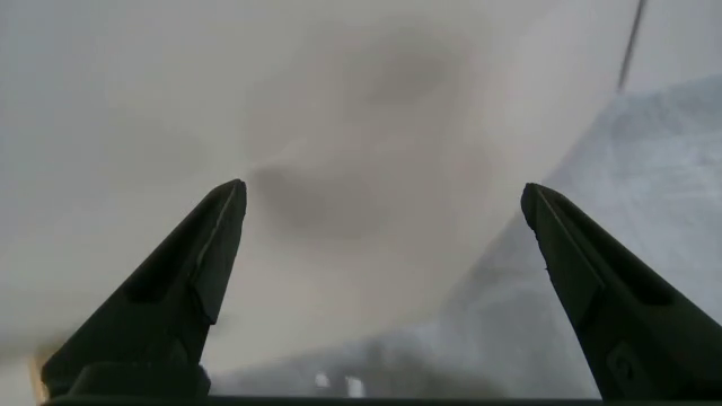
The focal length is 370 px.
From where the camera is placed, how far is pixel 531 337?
1.796ft

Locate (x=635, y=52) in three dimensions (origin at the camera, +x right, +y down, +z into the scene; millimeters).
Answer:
(268, -146, 357)

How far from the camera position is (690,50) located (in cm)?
35.2

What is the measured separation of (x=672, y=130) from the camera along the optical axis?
0.51m

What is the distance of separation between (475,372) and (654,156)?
41.4 cm

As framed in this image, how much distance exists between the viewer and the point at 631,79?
0.40 m

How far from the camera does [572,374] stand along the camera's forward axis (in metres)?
0.51

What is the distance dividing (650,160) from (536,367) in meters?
0.34

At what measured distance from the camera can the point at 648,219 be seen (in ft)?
1.67

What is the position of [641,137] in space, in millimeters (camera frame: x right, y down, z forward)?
(407, -95, 530)

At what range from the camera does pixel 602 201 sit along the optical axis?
0.54 meters

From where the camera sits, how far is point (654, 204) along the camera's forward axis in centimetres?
50.8

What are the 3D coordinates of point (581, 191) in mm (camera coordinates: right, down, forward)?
(335, -17, 557)

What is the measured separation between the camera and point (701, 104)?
0.50 m

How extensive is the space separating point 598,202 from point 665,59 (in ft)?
0.76

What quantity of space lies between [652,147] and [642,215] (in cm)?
10.1
